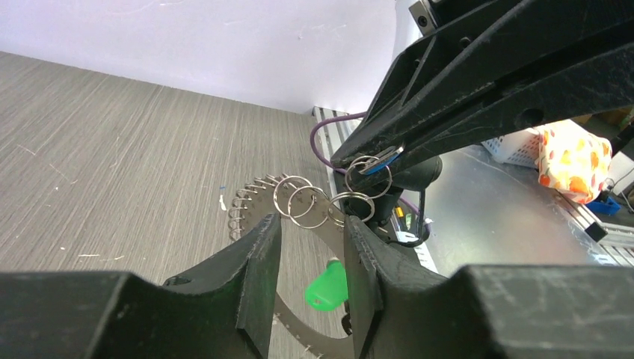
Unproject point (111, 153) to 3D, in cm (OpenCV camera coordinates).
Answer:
(-26.9, -3.7, 41.9)

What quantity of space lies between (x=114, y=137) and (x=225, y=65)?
253 millimetres

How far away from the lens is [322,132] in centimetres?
62.3

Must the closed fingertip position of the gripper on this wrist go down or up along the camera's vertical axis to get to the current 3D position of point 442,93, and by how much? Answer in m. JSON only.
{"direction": "up", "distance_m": 0.052}

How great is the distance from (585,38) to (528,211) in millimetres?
598

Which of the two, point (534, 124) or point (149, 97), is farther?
point (149, 97)

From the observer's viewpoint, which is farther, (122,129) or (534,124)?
(122,129)

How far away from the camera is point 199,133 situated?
0.510m

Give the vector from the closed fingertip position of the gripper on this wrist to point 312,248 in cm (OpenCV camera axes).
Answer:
(-0.3, 6.4, 24.4)

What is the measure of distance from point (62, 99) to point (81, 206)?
235 millimetres

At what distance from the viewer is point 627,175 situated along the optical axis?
2743 mm

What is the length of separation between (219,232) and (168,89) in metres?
0.348

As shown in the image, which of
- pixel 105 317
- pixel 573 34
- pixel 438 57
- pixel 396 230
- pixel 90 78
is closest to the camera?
pixel 105 317

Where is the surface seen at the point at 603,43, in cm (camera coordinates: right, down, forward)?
(9.3, -4.5, 10.4)

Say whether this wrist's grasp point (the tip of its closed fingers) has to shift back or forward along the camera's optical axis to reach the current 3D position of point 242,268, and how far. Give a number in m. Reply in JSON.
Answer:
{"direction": "back", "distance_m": 0.068}

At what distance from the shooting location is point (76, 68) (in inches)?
21.71

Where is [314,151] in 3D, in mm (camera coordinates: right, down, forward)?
(-4, -52, 561)

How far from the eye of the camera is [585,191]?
2.064 ft

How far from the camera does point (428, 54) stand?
15.1cm

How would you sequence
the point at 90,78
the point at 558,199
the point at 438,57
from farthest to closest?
the point at 558,199 → the point at 90,78 → the point at 438,57

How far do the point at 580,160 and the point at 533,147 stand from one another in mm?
89

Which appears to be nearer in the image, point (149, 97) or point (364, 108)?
point (149, 97)

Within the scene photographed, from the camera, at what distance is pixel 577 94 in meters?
0.112

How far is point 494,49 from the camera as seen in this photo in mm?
115

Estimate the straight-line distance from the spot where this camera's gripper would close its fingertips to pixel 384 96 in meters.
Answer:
0.074

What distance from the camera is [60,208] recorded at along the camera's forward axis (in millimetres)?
337

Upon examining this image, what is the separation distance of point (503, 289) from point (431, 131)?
0.359 ft
